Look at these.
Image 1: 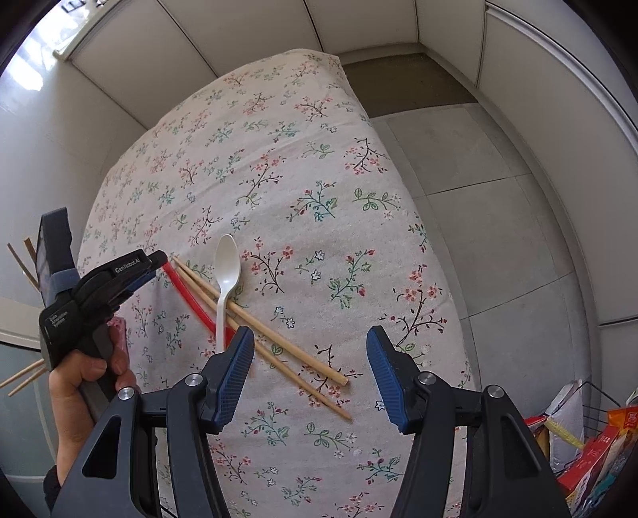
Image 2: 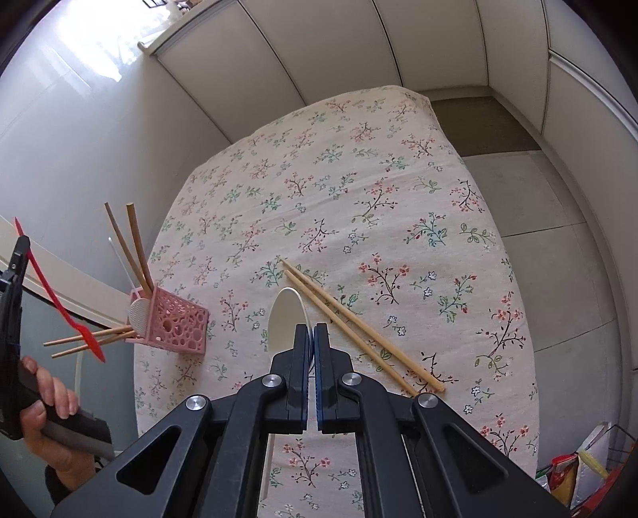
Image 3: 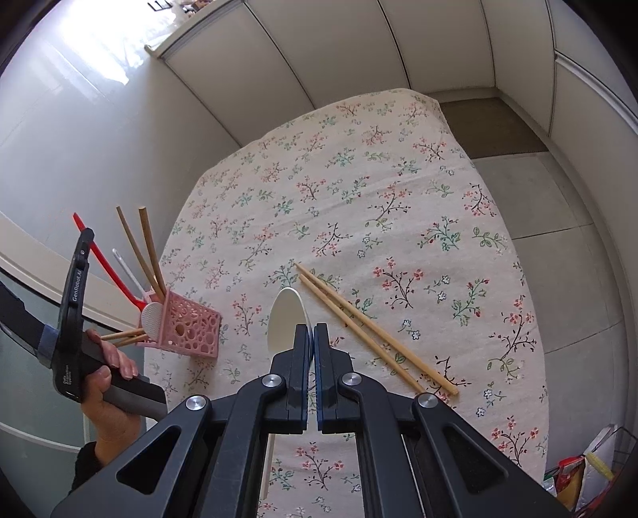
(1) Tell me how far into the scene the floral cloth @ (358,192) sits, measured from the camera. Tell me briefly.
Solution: Close to 325 mm.
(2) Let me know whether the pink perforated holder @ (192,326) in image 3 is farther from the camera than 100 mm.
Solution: Yes.
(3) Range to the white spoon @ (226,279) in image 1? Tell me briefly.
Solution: That's 228 mm.
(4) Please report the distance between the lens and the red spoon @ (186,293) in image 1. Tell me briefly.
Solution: The camera is 243 mm from the red spoon @ (186,293) in image 1.
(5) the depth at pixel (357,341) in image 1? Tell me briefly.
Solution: 189 mm, roughly.
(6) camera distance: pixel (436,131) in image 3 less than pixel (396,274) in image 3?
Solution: No.
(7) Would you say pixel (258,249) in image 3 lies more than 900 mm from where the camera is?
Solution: No.
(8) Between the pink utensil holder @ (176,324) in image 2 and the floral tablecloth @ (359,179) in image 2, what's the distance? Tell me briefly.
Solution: Looks like 314 mm.
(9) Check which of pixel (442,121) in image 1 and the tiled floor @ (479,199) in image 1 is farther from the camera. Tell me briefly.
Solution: Pixel (442,121) in image 1 is deeper.
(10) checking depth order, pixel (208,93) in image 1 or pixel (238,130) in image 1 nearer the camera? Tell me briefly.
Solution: Pixel (238,130) in image 1 is closest.
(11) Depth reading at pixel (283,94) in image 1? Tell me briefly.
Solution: Close to 297 mm.
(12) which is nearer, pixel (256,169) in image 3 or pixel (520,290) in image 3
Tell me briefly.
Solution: It's pixel (520,290) in image 3.
